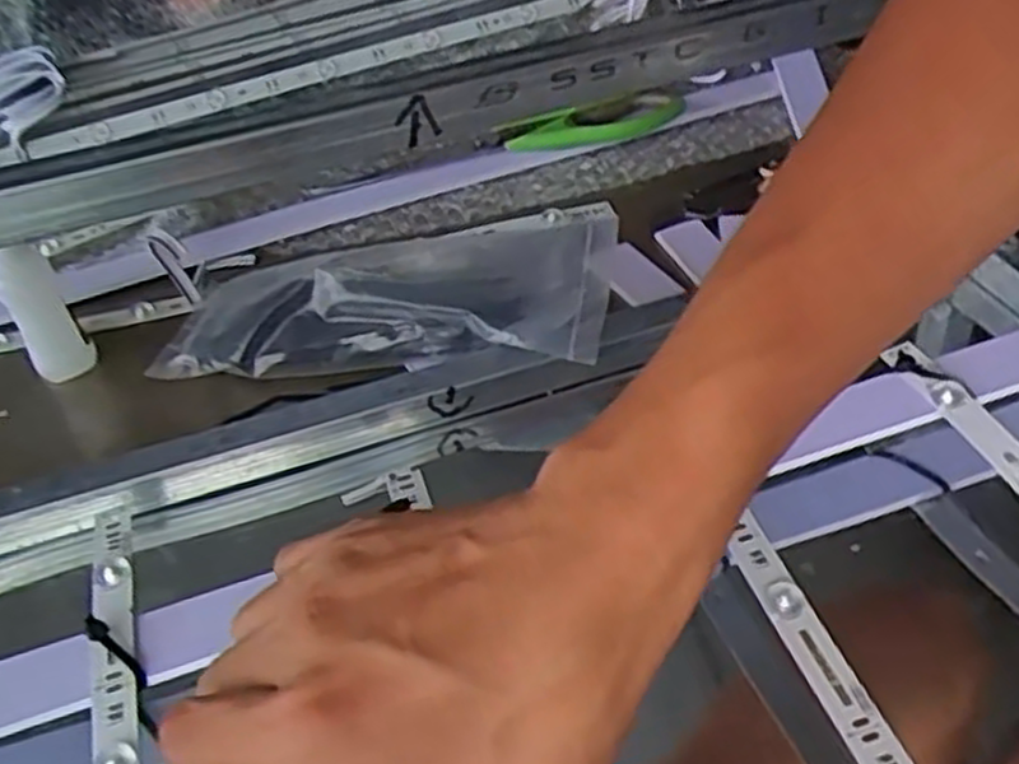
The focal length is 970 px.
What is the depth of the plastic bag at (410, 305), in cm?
47.9
